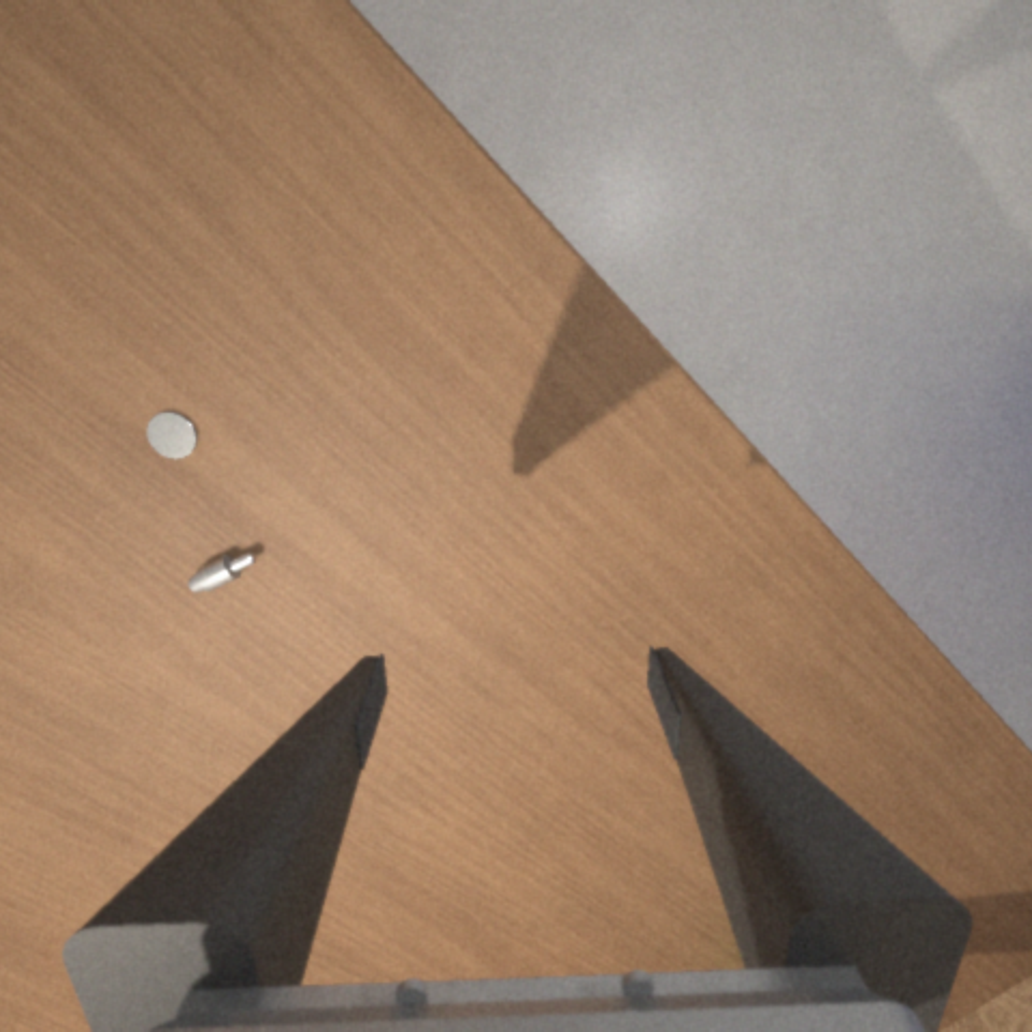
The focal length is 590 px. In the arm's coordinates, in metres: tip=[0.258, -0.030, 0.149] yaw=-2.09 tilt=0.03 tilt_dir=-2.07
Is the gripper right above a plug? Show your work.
Plug: at (220, 572)
Going straight down, the gripper lands at: (509, 552)
Gap right in the image ≈ -0.128 m
Gap up in the image ≈ 0.000 m
Image right, in the arm's axes = (cos(yaw), sin(yaw)) = (cos(-2.09), sin(-2.09)) = (-0.496, -0.868)
Image up, in the arm's axes = (-sin(yaw), cos(yaw)) = (0.868, -0.496)
Move = gap right × image right + gap up × image up = -0.128 × (-0.496, -0.868) + 0.000 × (0.868, -0.496) = (0.063, 0.111) m
New position = tip + move = (0.258, -0.030) + (0.063, 0.111) = (0.321, 0.081) m
Distance to move = √(0.063² + 0.111²) = 0.128 m
Lined up (within 0.02 m)? 0.128 ≥ 0.02, so no
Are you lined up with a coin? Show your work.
Coin: at (173, 435)
Going straight down, the gripper lands at: (509, 552)
Gap right in the image ≈ -0.140 m
Gap up in the image ≈ 0.059 m
Image right, in the arm's axes = (cos(yaw), sin(yaw)) = (cos(-2.09), sin(-2.09)) = (-0.496, -0.868)
Image up, in the arm's axes = (-sin(yaw), cos(yaw)) = (0.868, -0.496)
Move = gap right × image right + gap up × image up = -0.140 × (-0.496, -0.868) + 0.059 × (0.868, -0.496) = (0.121, 0.092) m
New position = tip + move = (0.258, -0.030) + (0.121, 0.092) = (0.379, 0.062) m
Distance to move = √(0.121² + 0.092²) = 0.152 m
Lined up (within 0.02 m)? 0.152 ≥ 0.02, so no
